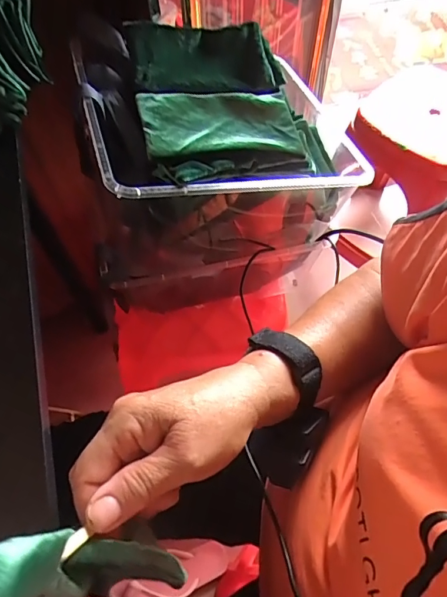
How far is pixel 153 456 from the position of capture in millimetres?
244

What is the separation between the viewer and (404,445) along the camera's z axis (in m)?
0.221

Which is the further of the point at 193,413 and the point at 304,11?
the point at 304,11

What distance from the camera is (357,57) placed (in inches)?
63.30

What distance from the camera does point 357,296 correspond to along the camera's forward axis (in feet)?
1.187

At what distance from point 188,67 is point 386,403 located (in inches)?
17.59

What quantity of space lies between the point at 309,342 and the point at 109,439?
154 millimetres

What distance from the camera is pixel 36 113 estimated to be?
2.170 ft

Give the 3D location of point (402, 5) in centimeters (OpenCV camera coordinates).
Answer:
(68.0, -111.1, 170.6)

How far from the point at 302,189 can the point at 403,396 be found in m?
0.286

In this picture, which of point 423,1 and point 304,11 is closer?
point 304,11

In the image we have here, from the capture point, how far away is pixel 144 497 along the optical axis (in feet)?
0.772

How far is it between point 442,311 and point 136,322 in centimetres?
47.6

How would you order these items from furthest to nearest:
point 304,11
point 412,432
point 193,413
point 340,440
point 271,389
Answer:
1. point 304,11
2. point 340,440
3. point 271,389
4. point 193,413
5. point 412,432

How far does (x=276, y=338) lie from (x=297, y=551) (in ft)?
0.478

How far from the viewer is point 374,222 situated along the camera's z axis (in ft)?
4.642

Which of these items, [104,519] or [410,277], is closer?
[104,519]

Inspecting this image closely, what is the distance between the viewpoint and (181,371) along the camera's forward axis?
26.78 inches

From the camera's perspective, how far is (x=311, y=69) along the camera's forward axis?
1137mm

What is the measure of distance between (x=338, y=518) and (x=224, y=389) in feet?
0.376

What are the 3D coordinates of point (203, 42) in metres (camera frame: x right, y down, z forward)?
(-0.024, -0.304, 0.533)

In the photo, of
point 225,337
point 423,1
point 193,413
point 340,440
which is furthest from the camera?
point 423,1

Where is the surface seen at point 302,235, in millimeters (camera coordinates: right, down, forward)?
(101, -80, 572)
